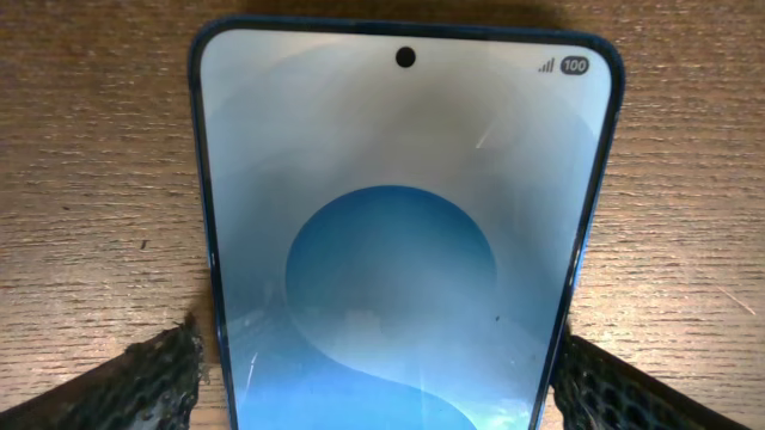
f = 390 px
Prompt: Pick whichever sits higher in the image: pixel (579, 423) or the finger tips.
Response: the finger tips

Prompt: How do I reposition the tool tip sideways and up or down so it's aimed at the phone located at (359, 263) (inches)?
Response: 0.2 inches left, 1.1 inches up

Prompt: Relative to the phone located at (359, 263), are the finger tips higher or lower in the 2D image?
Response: lower

